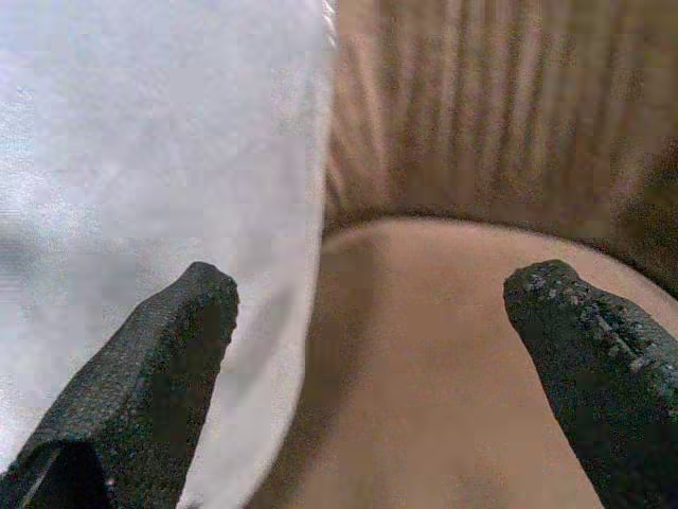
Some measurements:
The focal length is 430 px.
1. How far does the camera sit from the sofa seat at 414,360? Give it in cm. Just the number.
43.2
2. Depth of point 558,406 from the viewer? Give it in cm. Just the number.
8.5
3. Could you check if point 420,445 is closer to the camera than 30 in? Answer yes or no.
Yes
